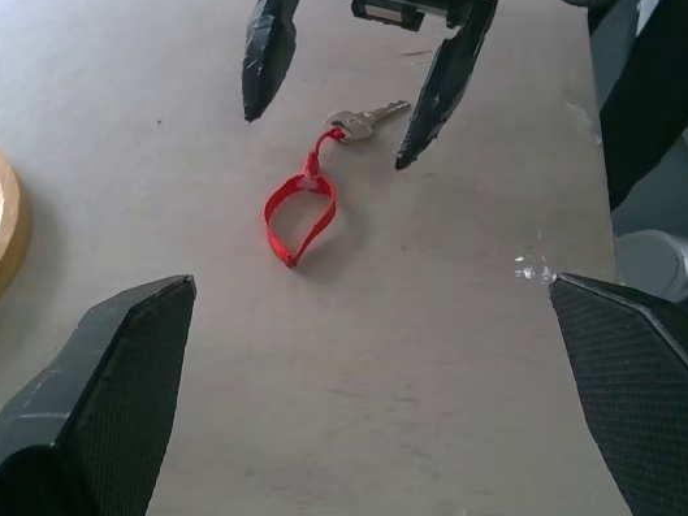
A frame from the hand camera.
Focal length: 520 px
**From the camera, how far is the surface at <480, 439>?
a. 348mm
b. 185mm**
b

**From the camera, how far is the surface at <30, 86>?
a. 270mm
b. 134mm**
a

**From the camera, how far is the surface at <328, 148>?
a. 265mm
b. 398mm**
a

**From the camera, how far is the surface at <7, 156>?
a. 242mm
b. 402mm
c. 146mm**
a

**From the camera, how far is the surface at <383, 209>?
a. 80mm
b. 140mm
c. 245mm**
c

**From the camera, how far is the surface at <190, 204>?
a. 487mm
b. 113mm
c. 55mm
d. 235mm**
d

